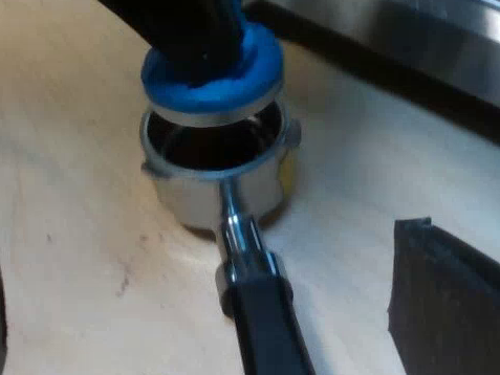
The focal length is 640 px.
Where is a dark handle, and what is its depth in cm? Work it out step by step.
Position in the image: (275, 355)
Opposite edges: (239, 342), (297, 326)
Span in the image = √((297 - 239)² + (342 - 326)²) = 60 px
Physical span ≈ 2.0 cm
Depth = focal length · physical span / span in the image = 640 · 2.0 / 60 = 21.3 cm
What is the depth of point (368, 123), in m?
0.293
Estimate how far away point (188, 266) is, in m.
0.254
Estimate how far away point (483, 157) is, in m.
0.274
